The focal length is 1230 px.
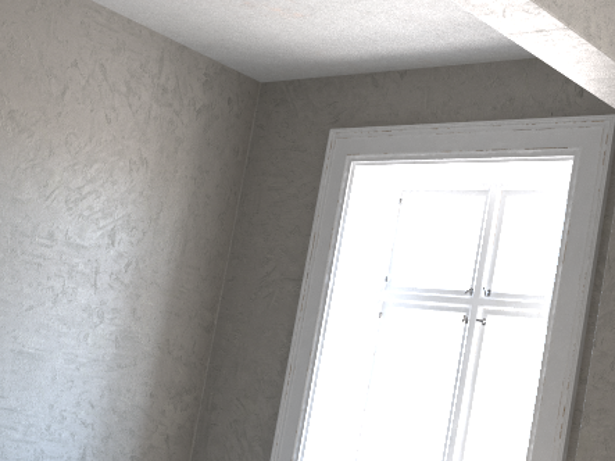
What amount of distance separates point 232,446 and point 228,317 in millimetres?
769

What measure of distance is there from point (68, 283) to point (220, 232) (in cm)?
113

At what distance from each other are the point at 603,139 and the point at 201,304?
2559 mm

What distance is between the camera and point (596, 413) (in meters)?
5.30

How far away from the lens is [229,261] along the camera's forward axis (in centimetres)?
731

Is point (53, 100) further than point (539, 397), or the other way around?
point (53, 100)

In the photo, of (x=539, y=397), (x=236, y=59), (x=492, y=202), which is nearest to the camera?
(x=539, y=397)

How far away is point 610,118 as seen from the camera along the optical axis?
5.82 meters

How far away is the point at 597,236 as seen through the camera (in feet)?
18.7

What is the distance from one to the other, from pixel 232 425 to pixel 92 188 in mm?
1574

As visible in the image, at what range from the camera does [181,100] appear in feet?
23.1

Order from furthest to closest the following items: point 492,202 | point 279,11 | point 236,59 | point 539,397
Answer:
point 236,59
point 492,202
point 279,11
point 539,397

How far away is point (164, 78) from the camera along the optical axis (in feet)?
22.7

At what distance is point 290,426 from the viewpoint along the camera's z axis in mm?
6641

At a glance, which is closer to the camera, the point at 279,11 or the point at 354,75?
the point at 279,11

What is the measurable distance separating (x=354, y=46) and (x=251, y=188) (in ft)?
3.99

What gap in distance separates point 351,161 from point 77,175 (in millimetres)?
1502

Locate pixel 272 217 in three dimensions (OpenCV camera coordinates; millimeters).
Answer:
(-203, -75, 7161)

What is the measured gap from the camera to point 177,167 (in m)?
7.01

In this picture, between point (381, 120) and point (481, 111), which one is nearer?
point (481, 111)

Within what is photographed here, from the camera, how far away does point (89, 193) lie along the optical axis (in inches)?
258

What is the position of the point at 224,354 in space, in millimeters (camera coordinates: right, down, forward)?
(-488, 727, 7150)

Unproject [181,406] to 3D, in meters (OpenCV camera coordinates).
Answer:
(-0.73, 1.02, 7.06)
